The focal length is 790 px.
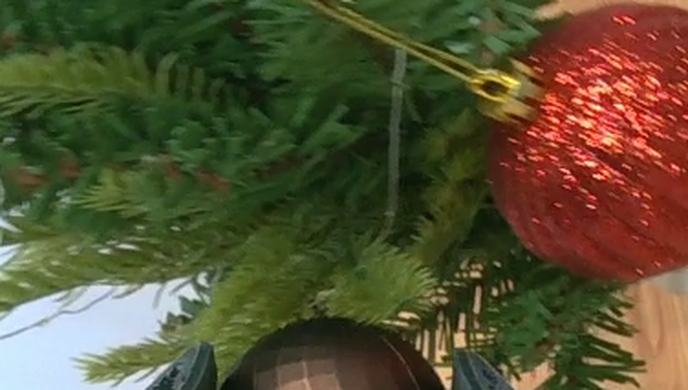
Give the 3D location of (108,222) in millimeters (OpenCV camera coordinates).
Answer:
(-49, 6, 164)

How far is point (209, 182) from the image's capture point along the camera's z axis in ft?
0.53

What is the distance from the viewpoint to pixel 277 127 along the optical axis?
16.8cm

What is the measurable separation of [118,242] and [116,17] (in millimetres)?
47

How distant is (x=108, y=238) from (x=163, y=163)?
2.3 cm

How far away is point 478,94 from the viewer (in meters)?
0.15

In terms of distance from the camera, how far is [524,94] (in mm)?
151

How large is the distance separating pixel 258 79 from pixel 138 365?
0.08m

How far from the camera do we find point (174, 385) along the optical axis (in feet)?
0.39

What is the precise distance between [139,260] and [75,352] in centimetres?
43.5

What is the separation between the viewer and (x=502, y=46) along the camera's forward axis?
0.16 metres

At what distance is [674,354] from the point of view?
407 mm

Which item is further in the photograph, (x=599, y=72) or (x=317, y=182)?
(x=317, y=182)

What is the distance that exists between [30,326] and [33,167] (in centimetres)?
43.6

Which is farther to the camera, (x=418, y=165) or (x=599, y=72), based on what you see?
(x=418, y=165)

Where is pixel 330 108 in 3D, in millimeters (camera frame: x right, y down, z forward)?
(-3, -18, 168)

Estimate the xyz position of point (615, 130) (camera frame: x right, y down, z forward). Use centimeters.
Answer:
(5.0, -1.2, 14.7)

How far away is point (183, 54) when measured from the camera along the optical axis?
0.17m

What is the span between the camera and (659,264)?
0.495 ft
